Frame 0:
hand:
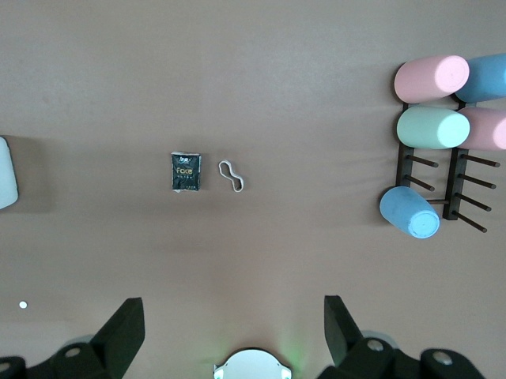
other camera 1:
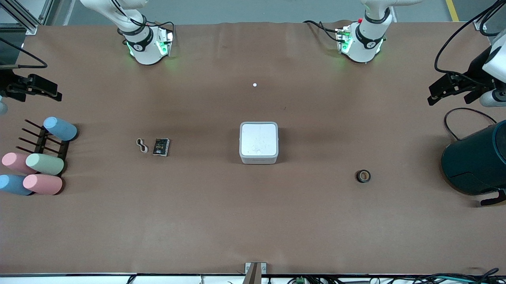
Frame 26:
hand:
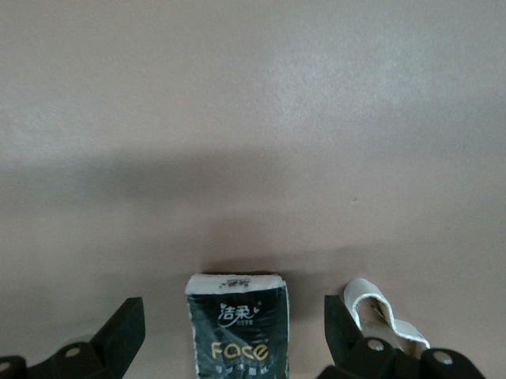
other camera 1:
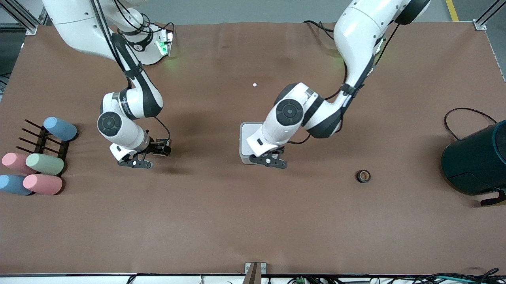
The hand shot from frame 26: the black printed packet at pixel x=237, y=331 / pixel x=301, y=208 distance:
7.5 centimeters
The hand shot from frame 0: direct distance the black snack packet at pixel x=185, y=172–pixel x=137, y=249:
22.0 centimeters
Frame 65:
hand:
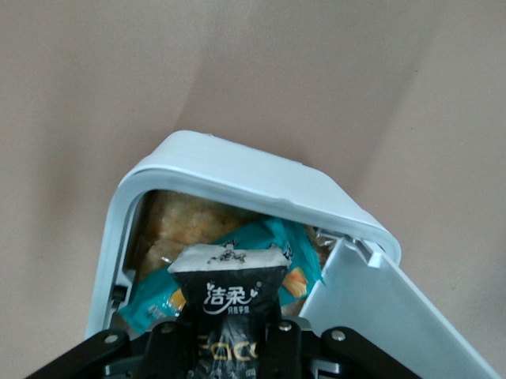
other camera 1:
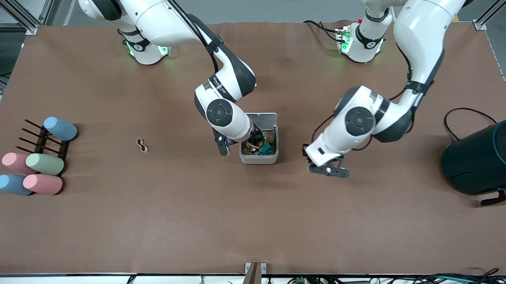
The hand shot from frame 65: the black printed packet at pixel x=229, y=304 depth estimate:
11.6 centimeters
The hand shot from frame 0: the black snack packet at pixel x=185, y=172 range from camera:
58.8 centimeters
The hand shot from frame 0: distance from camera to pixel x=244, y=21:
53.9 centimeters
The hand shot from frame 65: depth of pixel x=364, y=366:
9.2 centimeters
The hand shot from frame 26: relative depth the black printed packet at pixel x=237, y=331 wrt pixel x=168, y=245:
-2.5 centimeters
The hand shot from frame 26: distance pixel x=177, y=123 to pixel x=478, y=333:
22.7 centimeters
